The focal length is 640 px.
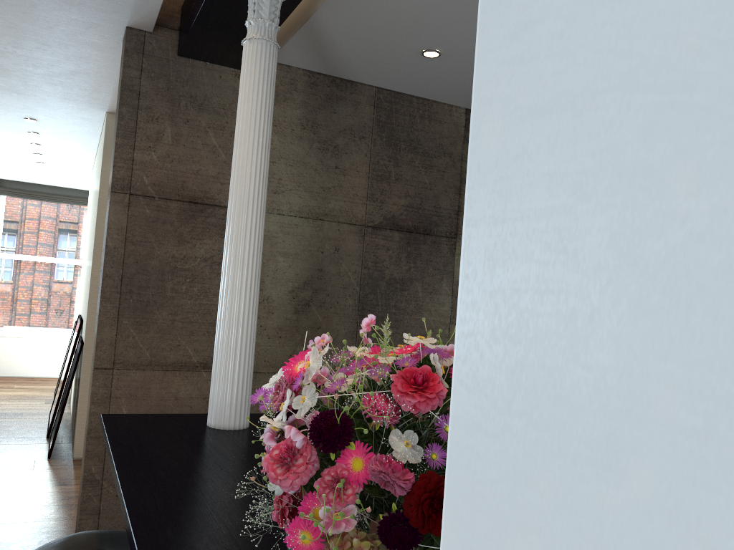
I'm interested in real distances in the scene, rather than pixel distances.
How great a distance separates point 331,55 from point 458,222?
1.51m

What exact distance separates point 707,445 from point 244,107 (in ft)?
8.88

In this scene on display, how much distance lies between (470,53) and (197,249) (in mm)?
1982

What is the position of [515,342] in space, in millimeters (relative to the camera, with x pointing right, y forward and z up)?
(71, 303, -32)

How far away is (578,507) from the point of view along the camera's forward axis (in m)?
0.26

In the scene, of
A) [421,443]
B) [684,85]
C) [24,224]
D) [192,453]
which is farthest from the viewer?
[24,224]

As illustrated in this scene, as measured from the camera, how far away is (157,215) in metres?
3.73

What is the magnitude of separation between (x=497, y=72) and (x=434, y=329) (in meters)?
4.25

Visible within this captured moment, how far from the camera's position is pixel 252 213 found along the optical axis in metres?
2.70

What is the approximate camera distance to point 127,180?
3665mm

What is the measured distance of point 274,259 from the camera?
4034 mm

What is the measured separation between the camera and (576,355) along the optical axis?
27cm

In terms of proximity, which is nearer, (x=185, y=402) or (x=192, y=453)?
(x=192, y=453)

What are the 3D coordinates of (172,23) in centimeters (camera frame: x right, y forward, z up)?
(-116, 378, 149)

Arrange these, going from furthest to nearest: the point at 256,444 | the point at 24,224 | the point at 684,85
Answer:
the point at 24,224, the point at 256,444, the point at 684,85

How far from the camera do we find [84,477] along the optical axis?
3555 mm

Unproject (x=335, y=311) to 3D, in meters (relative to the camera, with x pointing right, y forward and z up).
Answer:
(-0.21, 4.21, -0.24)

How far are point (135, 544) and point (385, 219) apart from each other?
10.5 feet

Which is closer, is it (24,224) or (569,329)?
(569,329)

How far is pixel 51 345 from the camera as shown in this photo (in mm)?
9796

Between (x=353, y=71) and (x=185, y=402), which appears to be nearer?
(x=185, y=402)

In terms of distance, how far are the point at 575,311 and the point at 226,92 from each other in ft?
12.9

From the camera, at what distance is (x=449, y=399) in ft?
3.54
